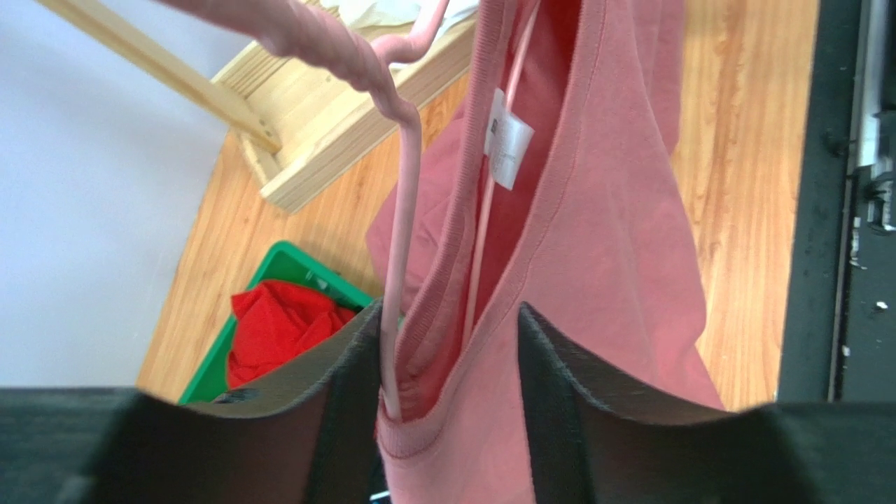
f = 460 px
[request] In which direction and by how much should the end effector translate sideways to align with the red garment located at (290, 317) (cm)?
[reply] Left 16.7 cm.
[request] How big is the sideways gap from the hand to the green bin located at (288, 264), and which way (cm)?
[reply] Left 18.8 cm.
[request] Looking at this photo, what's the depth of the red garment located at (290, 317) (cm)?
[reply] 46.2 cm.
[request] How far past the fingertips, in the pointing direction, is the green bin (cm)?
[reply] 23.6 cm.
